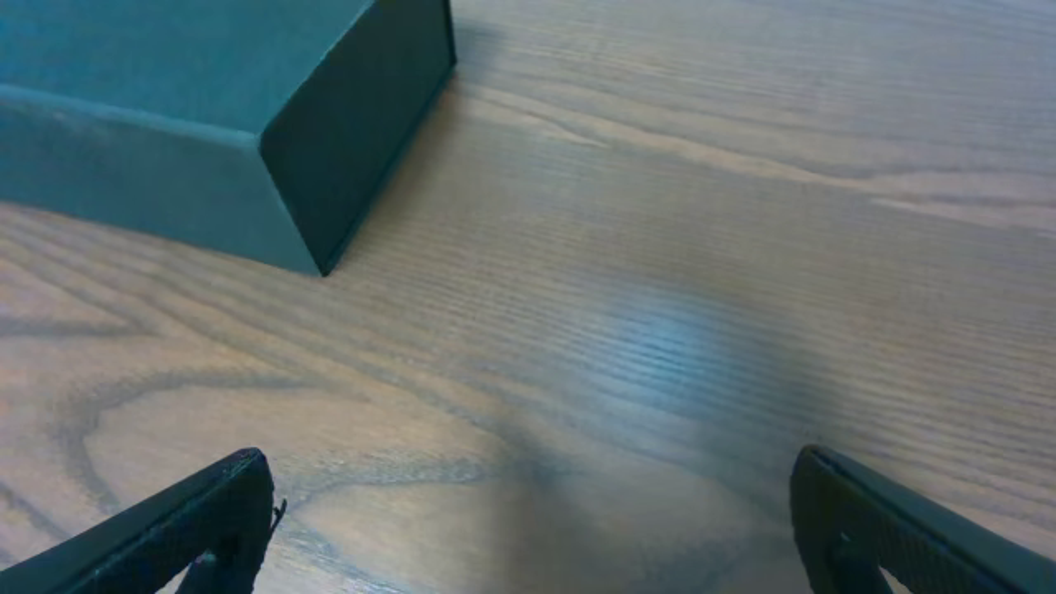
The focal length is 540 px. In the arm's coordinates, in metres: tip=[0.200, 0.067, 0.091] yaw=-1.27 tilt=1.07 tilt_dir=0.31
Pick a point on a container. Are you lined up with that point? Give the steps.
Container: at (182, 116)
Where the gripper would land if it went straight down: (530, 582)
Offset right in the image ~ -0.123 m
Offset up in the image ~ 0.137 m
Image right, in the arm's axes = (cos(yaw), sin(yaw)) = (cos(-1.27), sin(-1.27)) = (0.296, -0.955)
Image up, in the arm's axes = (-sin(yaw), cos(yaw)) = (0.955, 0.296)
Move = offset right * image right + offset up * image up = -0.123 * (0.296, -0.955) + 0.137 * (0.955, 0.296) = (0.094, 0.158) m
Target = tip + move = (0.200, 0.067) + (0.094, 0.158) = (0.294, 0.225) m
Distance to move = sqrt(0.094**2 + 0.158**2) = 0.184 m
Lined up (within 0.02 m)? 0.184 >= 0.02, so no
